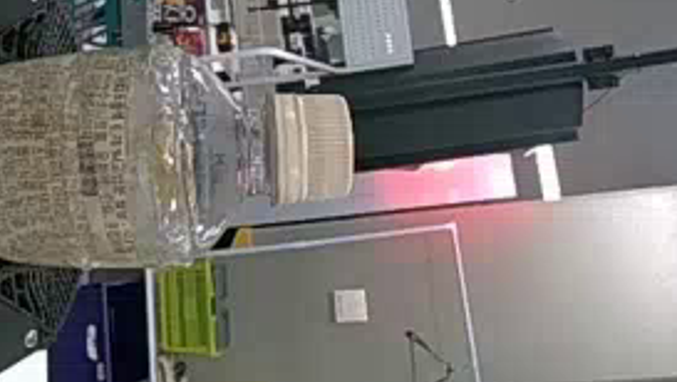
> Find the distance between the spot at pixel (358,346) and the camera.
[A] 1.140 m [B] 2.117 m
[B] 2.117 m
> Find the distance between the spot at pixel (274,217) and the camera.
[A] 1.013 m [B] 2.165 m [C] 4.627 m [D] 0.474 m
[B] 2.165 m
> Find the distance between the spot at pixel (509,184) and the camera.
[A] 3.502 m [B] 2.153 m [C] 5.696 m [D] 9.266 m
[B] 2.153 m
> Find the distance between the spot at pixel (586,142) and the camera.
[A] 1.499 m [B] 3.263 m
[B] 3.263 m
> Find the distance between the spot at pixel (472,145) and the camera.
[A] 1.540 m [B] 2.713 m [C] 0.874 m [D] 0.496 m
[A] 1.540 m
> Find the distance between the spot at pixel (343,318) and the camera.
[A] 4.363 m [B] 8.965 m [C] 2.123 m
[C] 2.123 m
